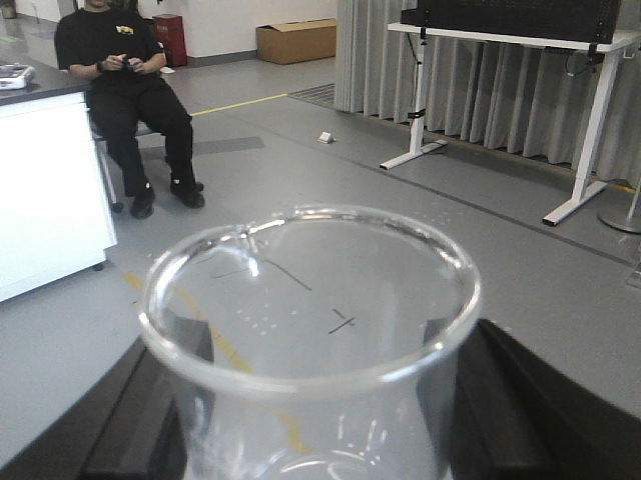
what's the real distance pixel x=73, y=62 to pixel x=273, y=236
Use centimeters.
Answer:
291.2 cm
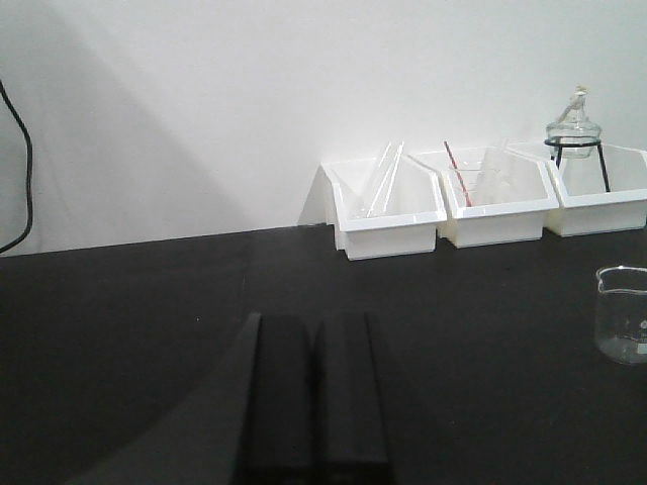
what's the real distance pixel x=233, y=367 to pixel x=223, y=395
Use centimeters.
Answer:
1.0 cm
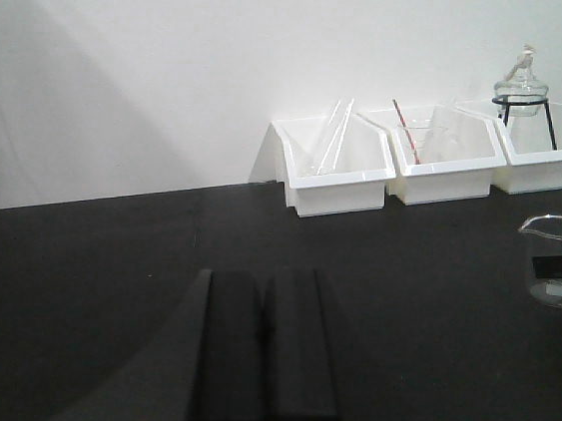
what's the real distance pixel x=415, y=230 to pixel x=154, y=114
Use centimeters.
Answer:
48.3 cm
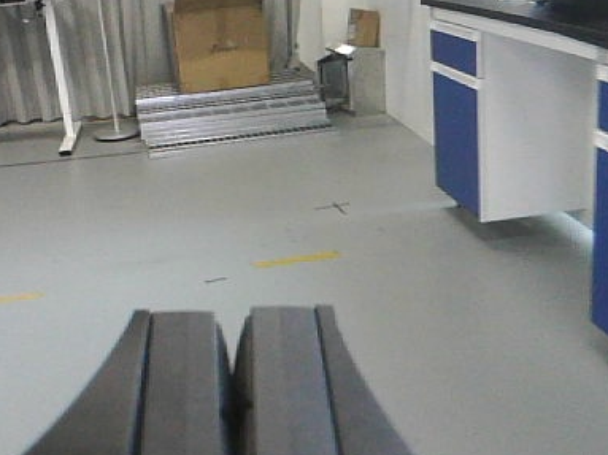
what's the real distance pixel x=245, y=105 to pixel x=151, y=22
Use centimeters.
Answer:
98.5 cm
